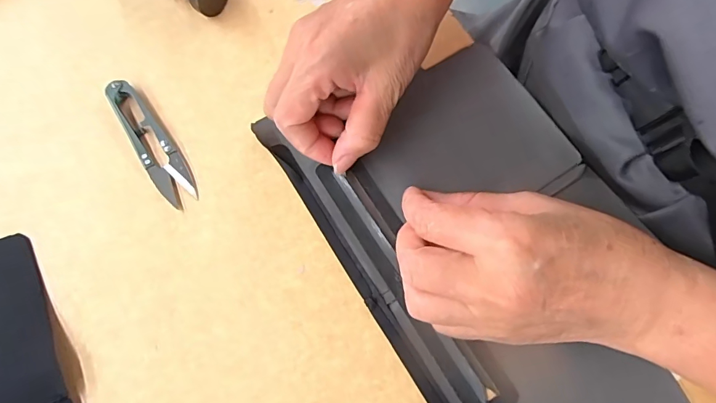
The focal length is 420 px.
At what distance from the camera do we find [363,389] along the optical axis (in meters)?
0.229

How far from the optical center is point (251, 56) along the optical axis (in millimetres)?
302

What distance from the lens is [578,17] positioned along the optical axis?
0.304 metres

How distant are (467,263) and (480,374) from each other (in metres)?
0.075

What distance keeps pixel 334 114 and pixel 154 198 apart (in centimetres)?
12.8

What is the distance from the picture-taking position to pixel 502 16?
0.425 meters

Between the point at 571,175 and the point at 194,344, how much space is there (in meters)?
0.249

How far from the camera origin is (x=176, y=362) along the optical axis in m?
0.236

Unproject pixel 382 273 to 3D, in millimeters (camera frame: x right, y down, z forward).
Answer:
(14, 43, 245)

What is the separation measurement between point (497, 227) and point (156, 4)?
0.986ft

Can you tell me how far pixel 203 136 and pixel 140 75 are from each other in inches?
2.83

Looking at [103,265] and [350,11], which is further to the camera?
[103,265]

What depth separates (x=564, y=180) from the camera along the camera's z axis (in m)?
0.262

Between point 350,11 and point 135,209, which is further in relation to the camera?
point 135,209

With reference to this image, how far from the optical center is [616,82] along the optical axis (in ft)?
0.891

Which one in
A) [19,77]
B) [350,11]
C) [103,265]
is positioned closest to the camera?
[350,11]

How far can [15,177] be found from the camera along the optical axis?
0.275 metres

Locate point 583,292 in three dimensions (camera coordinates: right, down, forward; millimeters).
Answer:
(103, 41, 190)

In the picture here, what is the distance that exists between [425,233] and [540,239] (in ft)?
0.178

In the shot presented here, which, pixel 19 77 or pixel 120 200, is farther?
pixel 19 77

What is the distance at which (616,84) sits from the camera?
27.1cm

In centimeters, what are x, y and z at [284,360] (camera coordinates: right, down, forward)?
(-4.2, 9.0, 23.6)

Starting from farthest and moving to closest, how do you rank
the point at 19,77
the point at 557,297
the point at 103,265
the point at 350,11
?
the point at 19,77 → the point at 103,265 → the point at 350,11 → the point at 557,297
